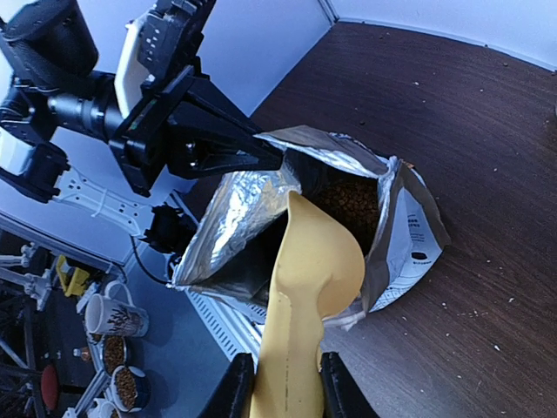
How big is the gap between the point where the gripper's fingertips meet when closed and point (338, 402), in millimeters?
34

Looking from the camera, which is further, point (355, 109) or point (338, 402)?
point (355, 109)

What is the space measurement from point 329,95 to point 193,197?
16.61 inches

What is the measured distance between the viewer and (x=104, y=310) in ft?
1.74

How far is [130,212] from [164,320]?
27.6 cm

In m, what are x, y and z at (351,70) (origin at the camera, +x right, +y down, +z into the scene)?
(0.163, -0.329, 0.647)

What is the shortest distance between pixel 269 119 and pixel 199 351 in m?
0.56

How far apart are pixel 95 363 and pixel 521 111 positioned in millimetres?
1207

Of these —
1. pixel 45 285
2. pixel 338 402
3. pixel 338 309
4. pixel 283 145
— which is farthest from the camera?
pixel 45 285

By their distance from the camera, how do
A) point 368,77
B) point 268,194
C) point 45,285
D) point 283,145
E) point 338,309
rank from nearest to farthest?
point 338,309 → point 283,145 → point 268,194 → point 368,77 → point 45,285

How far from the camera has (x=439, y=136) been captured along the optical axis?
0.47m

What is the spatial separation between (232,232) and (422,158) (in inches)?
15.14

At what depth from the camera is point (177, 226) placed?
582 mm

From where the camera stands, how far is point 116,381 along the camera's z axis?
53.0cm

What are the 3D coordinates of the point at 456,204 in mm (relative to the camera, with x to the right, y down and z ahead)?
(270, -5, 407)

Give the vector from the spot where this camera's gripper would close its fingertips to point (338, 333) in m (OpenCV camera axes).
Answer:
(0.083, 0.139, 0.330)

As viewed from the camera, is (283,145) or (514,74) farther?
(514,74)

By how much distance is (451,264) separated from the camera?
1.239ft

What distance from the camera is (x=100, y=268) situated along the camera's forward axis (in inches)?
28.66

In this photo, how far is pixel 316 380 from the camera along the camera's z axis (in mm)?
80

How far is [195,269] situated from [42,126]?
18.7cm

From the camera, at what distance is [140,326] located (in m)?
0.61

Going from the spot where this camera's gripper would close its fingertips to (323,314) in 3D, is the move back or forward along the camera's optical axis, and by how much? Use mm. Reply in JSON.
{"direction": "forward", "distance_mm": 33}

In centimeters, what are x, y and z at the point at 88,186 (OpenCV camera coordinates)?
(-34.3, -3.6, 44.3)

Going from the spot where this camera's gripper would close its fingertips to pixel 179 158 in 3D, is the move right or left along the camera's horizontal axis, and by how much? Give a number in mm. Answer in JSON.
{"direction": "left", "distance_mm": 75}

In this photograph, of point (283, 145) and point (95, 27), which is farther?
point (95, 27)

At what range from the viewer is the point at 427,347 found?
347mm
